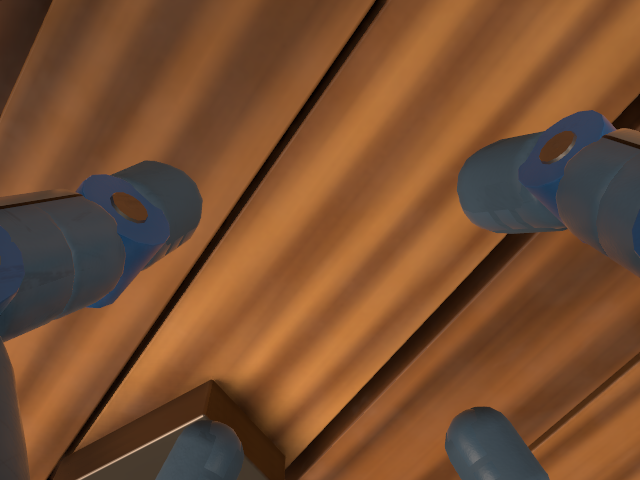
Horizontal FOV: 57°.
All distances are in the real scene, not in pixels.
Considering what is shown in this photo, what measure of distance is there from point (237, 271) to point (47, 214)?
11.25 inches

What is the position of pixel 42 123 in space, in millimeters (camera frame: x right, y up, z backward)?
(-148, 62, -316)

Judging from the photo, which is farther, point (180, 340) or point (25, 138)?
point (180, 340)

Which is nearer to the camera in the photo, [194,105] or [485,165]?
[485,165]

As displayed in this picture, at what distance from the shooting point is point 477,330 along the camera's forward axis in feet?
1.249

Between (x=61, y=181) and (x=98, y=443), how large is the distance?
0.201m

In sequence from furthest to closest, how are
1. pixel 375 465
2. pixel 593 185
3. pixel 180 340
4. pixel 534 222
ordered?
pixel 375 465 → pixel 180 340 → pixel 534 222 → pixel 593 185

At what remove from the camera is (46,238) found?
3.02 inches

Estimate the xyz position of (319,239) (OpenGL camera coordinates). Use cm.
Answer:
(0.0, 0.0, -35.5)

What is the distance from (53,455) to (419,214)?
0.317 meters

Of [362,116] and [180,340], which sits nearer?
[362,116]

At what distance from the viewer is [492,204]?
109 mm

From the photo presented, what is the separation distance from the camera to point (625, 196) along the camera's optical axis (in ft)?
0.249

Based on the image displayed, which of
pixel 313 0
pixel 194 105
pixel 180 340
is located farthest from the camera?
pixel 180 340

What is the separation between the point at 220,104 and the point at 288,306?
13.5 cm

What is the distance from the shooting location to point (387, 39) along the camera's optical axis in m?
0.301

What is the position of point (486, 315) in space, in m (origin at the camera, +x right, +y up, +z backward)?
(0.106, -0.048, -0.375)

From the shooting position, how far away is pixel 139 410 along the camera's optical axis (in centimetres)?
41.8

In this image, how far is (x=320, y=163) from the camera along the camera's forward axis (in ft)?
1.090

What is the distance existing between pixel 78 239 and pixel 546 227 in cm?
7.7

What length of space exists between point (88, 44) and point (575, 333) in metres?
0.334

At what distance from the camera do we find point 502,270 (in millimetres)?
360

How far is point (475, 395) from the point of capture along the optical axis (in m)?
0.406
